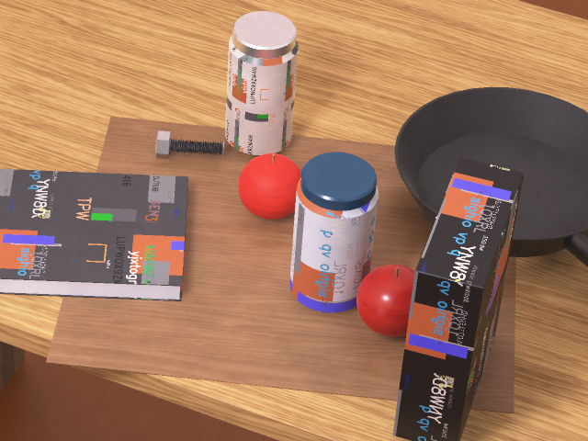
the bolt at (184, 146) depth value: 6.6 feet
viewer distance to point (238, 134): 6.6 feet
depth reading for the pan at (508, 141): 6.8 feet
